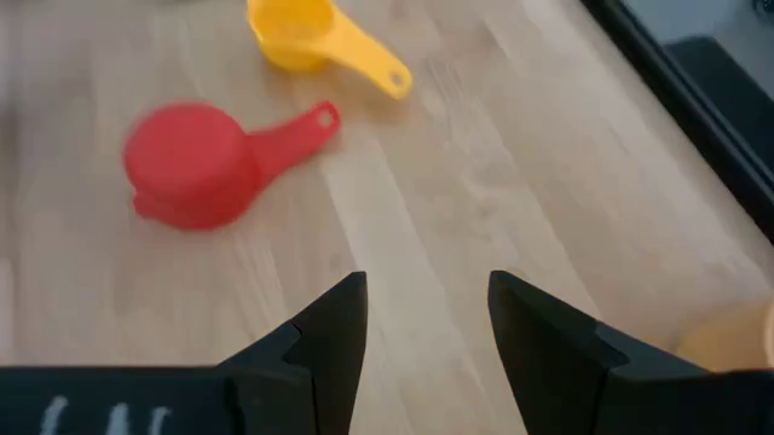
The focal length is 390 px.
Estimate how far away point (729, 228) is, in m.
0.290
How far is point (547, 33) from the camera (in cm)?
36.1
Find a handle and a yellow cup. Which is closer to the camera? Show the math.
Handle: at (286, 144), depth ≈ 27.1 cm
Yellow cup: at (307, 34), depth ≈ 30.2 cm
Compare the depths: 27.1 < 30.2
Closer: handle
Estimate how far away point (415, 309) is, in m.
0.240
